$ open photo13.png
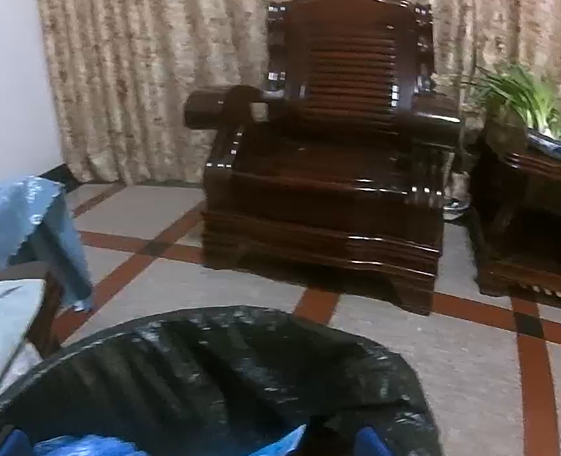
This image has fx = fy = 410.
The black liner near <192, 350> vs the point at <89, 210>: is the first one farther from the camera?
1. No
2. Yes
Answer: 1. No
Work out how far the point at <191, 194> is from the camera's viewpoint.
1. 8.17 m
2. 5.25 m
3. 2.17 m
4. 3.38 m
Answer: 3. 2.17 m
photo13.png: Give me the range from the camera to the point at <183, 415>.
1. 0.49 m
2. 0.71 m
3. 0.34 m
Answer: 3. 0.34 m
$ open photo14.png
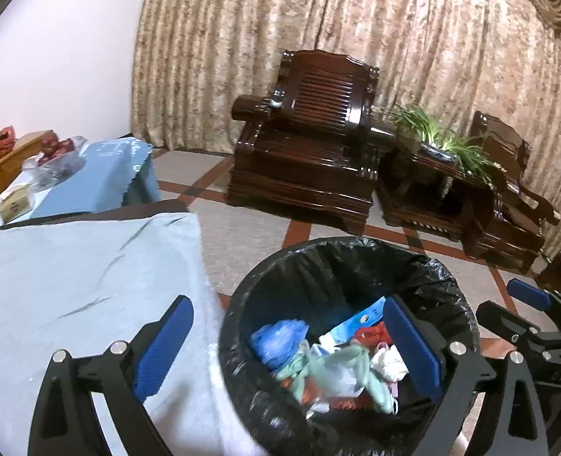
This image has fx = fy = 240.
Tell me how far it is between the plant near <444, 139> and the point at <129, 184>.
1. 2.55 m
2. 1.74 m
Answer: 2. 1.74 m
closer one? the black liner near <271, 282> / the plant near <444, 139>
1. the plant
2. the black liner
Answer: 2. the black liner
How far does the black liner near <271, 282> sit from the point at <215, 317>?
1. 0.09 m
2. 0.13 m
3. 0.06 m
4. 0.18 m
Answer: 1. 0.09 m
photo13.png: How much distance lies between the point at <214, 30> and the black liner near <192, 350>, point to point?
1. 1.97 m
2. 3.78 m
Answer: 1. 1.97 m
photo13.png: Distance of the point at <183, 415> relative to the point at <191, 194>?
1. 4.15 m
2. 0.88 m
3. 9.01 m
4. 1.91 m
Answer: 4. 1.91 m
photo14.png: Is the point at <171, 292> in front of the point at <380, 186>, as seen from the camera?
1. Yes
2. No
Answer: 1. Yes
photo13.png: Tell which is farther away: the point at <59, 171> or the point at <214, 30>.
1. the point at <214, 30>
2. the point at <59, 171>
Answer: 2. the point at <59, 171>
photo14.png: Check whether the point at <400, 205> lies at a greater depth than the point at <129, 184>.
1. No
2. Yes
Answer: 2. Yes
